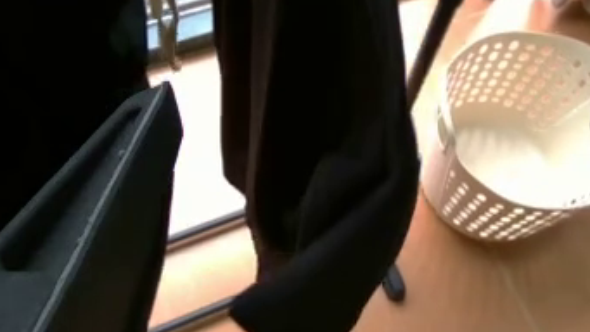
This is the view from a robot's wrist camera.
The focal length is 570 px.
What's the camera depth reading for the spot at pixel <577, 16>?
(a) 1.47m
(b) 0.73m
a

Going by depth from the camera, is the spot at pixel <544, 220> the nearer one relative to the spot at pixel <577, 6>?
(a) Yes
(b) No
a

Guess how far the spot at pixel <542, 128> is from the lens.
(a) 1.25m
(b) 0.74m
a

